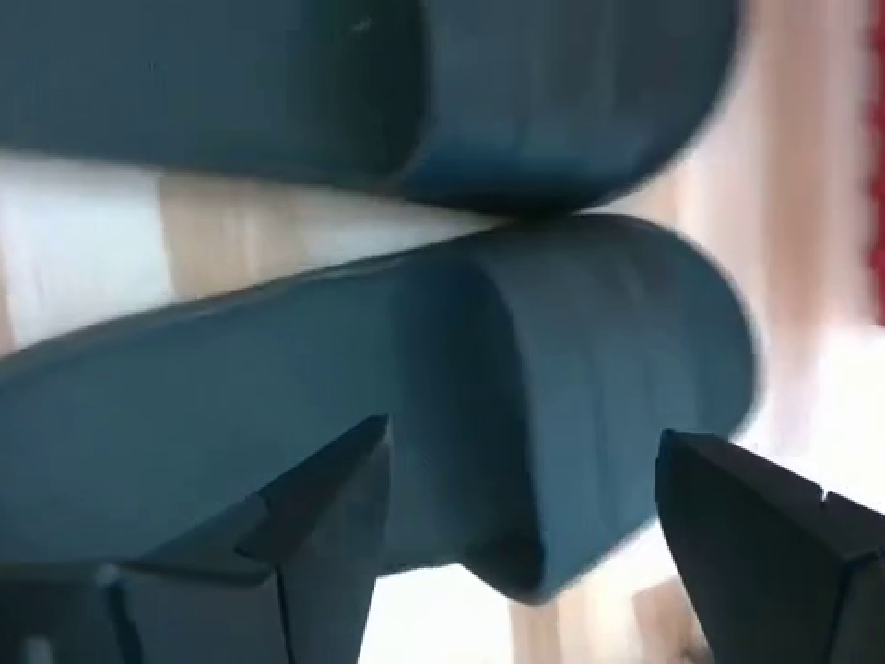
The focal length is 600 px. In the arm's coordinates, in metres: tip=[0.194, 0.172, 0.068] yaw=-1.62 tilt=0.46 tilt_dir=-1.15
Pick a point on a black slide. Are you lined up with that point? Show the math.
Black slide: pixel (542, 340)
Where the gripper would land: (418, 373)
Offset right in the image ≈ 0.021 m
Offset up in the image ≈ 0.011 m
Image right, in the arm's axes = (cos(yaw), sin(yaw)) = (cos(-1.62), sin(-1.62)) = (-0.049, -0.999)
Image up, in the arm's axes = (-sin(yaw), cos(yaw)) = (0.999, -0.049)
Move = offset right × image right + offset up × image up = 0.021 × (-0.049, -0.999) + 0.011 × (0.999, -0.049) = (0.010, -0.022) m
Goal = tip + move = (0.194, 0.172) + (0.010, -0.022) = (0.204, 0.150) m
Distance to move = √(0.010² + (-0.022)²) = 0.024 m
Lined up (within 0.02 m)? 0.024 ≥ 0.02, so no
